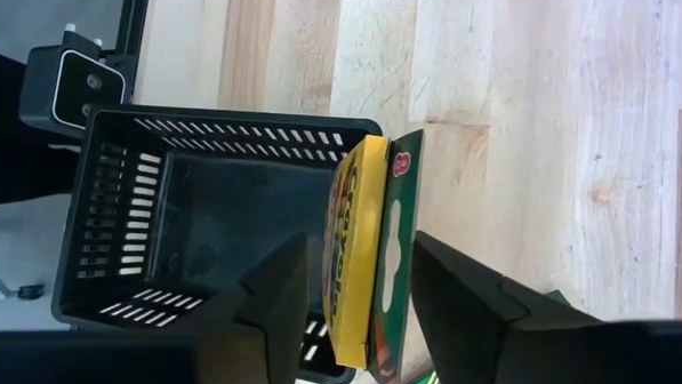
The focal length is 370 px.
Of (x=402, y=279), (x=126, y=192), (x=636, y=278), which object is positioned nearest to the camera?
(x=402, y=279)

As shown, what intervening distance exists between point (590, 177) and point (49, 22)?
1.745 meters

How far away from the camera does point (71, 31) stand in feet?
0.710

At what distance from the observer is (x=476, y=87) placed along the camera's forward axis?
0.208m

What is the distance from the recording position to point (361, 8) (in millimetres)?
227

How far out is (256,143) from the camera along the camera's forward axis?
8.00 inches

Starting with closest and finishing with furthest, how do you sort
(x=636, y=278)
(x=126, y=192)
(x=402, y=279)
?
(x=402, y=279) → (x=636, y=278) → (x=126, y=192)

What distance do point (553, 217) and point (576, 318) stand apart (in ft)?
0.490

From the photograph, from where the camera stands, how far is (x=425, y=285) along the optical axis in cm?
10.0

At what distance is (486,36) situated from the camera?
21.0cm

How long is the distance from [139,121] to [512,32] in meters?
0.210

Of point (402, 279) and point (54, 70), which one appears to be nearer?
point (402, 279)

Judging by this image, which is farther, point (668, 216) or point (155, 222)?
point (155, 222)

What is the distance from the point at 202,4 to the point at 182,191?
12.9 cm

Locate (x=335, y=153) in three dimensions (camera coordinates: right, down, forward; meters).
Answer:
(-0.003, -0.020, 0.196)

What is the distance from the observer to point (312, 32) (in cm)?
23.1

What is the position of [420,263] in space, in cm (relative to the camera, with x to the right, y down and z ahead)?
(2.2, 1.9, 10.2)

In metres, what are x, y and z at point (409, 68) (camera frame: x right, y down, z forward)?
(0.040, -0.072, 0.217)

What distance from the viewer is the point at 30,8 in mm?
1343

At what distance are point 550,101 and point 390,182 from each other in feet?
0.454

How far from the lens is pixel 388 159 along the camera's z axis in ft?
0.375

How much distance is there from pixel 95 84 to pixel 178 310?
0.477 ft
